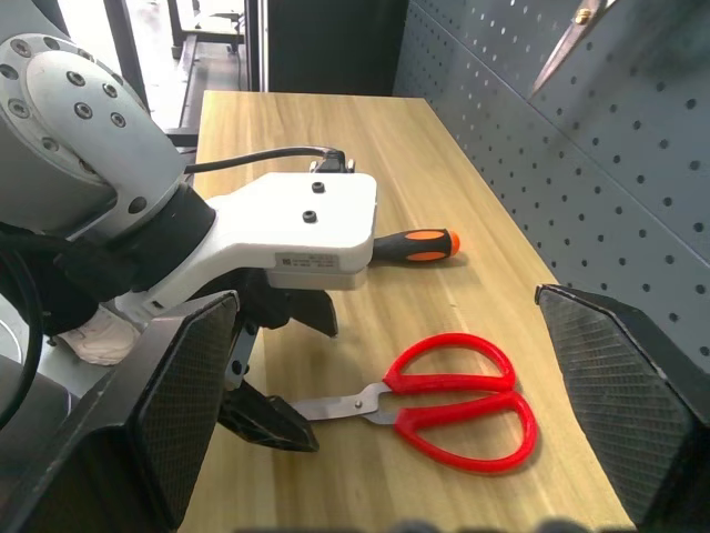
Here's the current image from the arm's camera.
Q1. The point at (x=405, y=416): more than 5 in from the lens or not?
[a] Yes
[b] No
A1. a

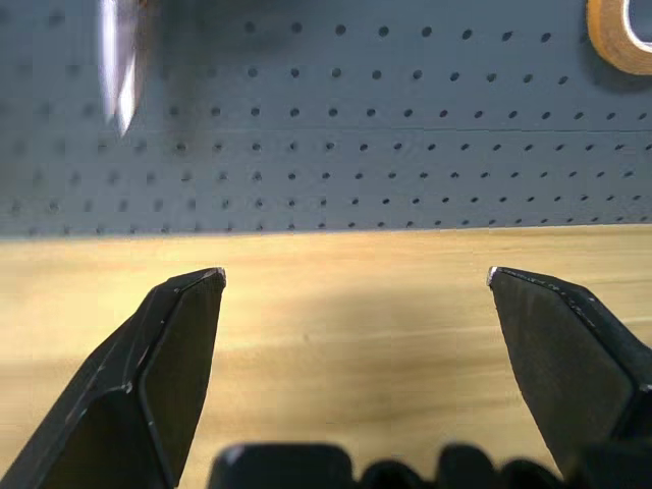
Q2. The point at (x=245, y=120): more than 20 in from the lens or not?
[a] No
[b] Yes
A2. a

